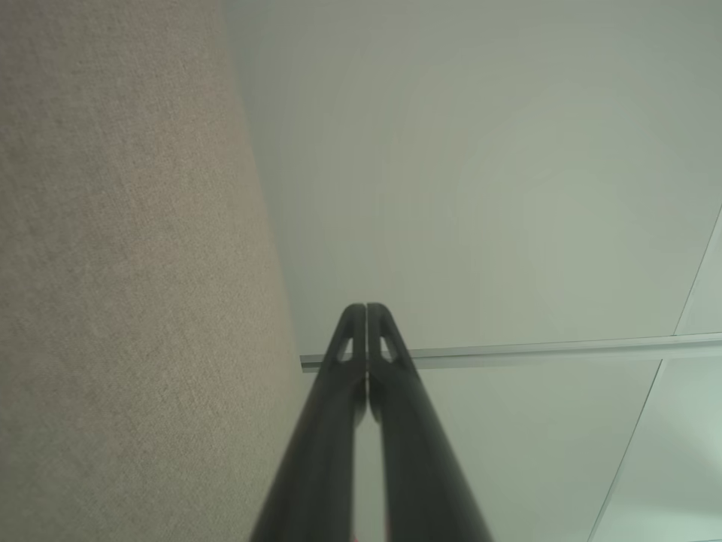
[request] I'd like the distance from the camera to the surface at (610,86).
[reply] 63.8 cm.
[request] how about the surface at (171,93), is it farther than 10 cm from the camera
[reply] Yes.
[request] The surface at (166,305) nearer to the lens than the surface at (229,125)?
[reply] Yes.
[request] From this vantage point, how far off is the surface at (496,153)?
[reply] 70.8 cm.
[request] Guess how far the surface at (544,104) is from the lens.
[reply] 66.3 cm.
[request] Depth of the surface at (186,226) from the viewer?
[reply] 25.8 cm.
